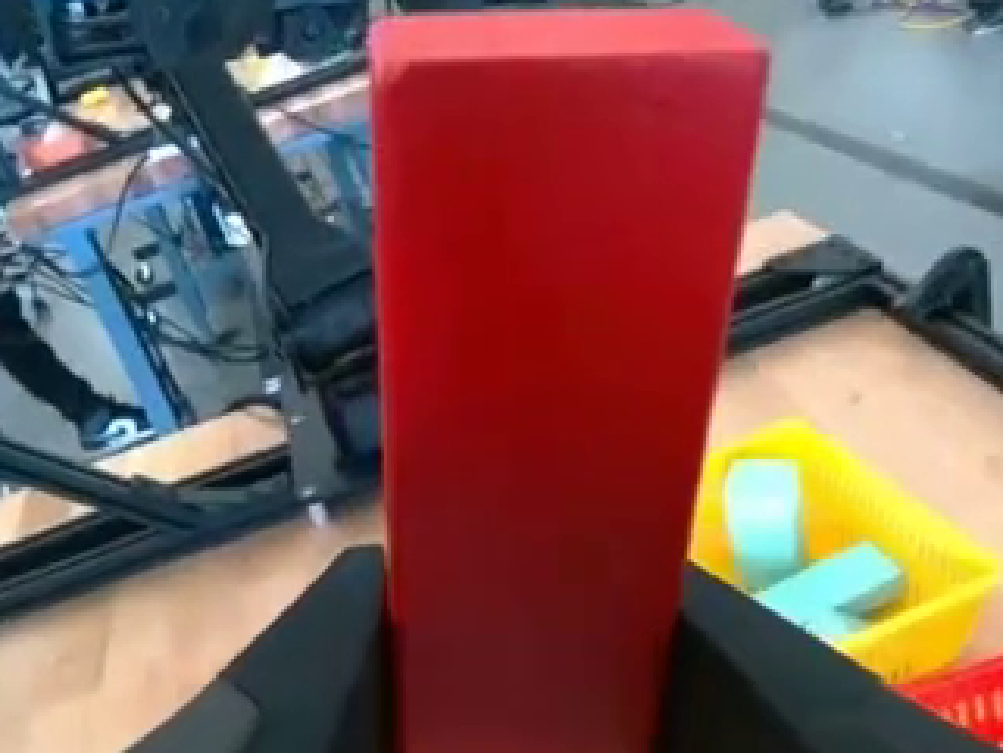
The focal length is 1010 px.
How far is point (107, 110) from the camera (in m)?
2.03
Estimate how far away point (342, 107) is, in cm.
183.5
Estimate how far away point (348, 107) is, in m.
1.84
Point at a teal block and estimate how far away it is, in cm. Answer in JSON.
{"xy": [760, 482], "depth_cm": 49.2}
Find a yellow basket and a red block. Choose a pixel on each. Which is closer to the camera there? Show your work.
Yellow basket: at (857, 510), depth ~ 49.9 cm
Red block: at (567, 120), depth ~ 6.6 cm
Compare the depths: 6.6 < 49.9
Closer to the camera: red block
